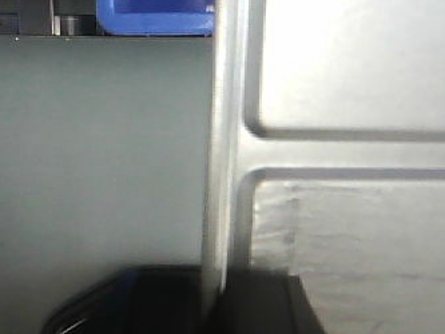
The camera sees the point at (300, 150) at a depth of 0.125 m.
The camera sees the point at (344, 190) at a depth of 0.129 m.
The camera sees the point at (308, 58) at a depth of 0.120 m.
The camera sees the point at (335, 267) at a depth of 0.134 m.
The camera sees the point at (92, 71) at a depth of 0.933 m.
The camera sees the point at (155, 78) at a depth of 0.928 m.
